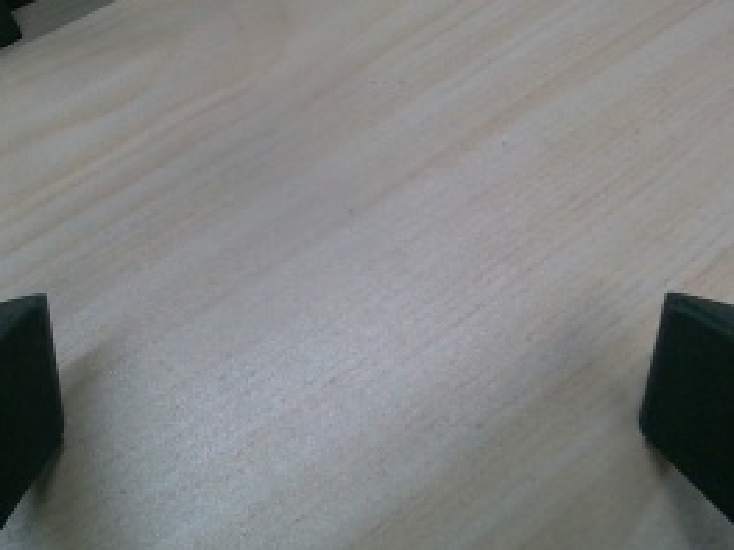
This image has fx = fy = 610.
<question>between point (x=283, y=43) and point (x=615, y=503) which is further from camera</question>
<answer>point (x=283, y=43)</answer>
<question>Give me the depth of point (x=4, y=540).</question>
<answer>87mm</answer>
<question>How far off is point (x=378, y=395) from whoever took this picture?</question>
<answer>104mm</answer>
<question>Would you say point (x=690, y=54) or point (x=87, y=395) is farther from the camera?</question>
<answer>point (x=690, y=54)</answer>
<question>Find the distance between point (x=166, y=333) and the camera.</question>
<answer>104mm</answer>
